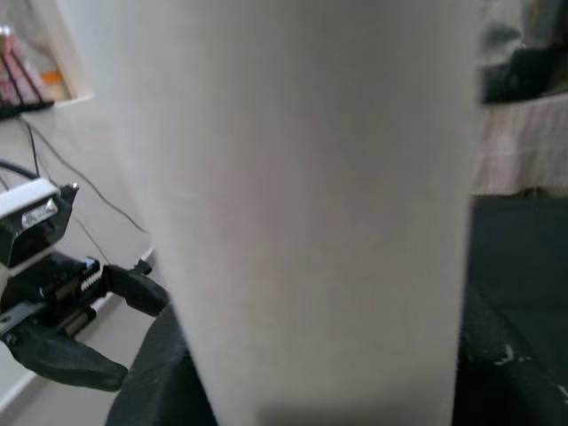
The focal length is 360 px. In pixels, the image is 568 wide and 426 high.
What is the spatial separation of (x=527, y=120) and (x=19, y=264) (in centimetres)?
88.1

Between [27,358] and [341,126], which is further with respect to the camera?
[27,358]

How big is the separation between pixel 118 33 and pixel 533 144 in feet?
2.983

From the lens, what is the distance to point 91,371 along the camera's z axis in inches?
8.03

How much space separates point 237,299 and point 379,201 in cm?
2.7

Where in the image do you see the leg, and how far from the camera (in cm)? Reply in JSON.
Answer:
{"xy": [311, 203], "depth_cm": 5.0}

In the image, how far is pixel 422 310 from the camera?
57 millimetres

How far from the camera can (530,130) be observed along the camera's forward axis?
751mm

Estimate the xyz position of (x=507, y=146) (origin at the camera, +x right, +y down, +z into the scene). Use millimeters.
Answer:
(482, -132, 772)

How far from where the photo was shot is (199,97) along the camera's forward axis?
45 millimetres

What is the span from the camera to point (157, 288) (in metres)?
0.278

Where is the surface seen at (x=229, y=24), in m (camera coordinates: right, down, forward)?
(-0.006, -0.021, 0.042)

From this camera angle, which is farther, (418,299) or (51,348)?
(51,348)

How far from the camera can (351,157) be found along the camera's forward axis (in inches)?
1.86

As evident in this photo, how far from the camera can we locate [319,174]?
0.158 ft

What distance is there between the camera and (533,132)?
0.751 m

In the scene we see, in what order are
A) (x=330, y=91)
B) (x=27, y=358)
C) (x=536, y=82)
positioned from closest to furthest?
(x=330, y=91)
(x=27, y=358)
(x=536, y=82)

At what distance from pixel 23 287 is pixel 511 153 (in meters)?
0.872
